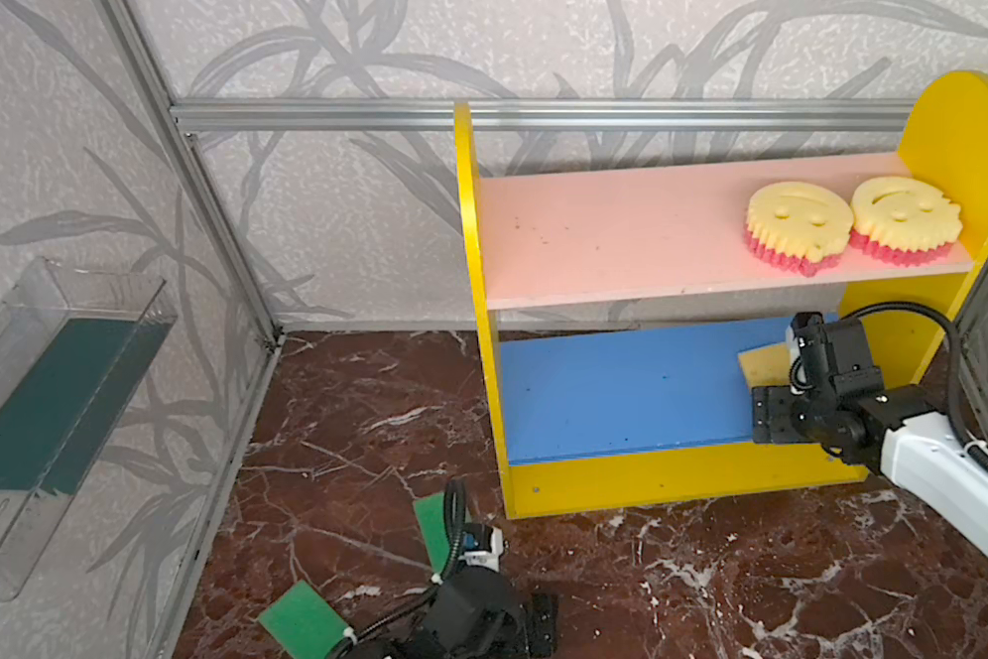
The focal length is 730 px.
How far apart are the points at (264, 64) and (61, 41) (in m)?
0.21
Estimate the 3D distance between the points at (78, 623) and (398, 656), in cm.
45.3
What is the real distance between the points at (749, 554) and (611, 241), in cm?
47.3
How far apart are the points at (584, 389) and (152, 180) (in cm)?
63.4
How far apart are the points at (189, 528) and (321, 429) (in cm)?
22.6
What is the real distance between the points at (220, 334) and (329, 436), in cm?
24.8
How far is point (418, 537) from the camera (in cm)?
98.3
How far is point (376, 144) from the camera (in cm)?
102.1
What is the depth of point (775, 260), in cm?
71.8
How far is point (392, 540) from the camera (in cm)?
98.8
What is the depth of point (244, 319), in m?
1.21
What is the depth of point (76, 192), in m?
0.82
